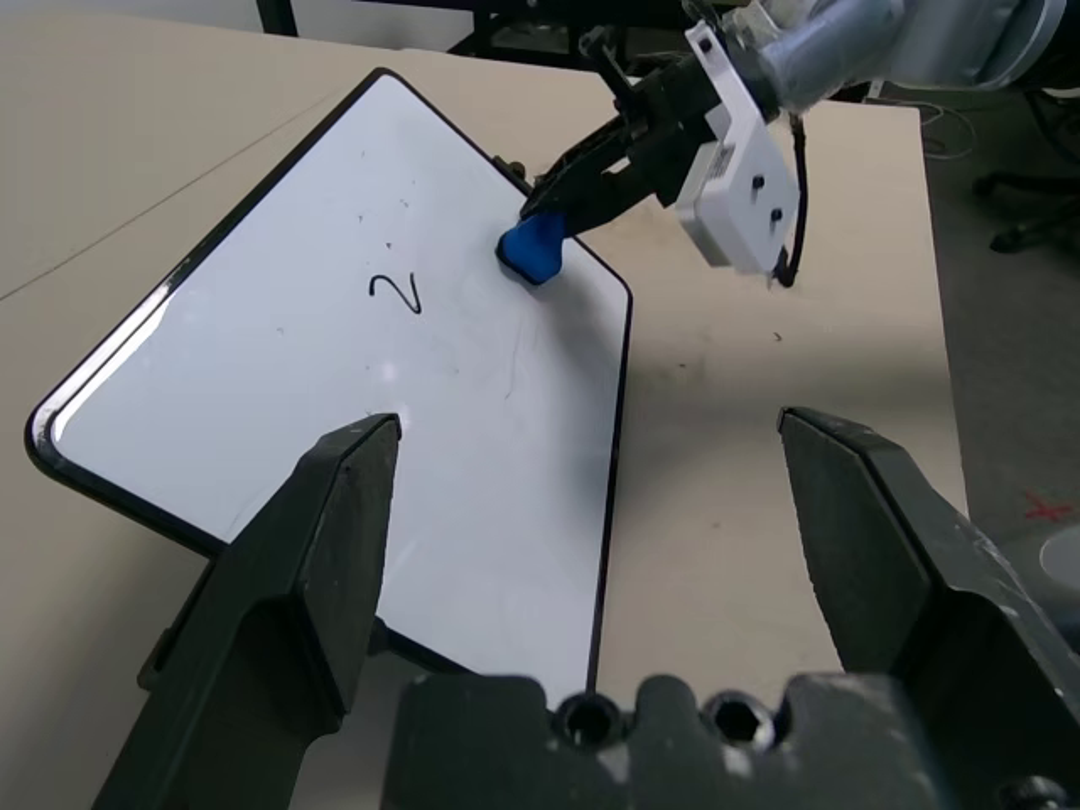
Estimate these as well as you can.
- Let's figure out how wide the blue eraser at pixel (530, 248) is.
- Approximately 3.3 centimetres.
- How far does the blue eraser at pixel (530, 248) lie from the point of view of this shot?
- It's roughly 33.9 centimetres from the lens.
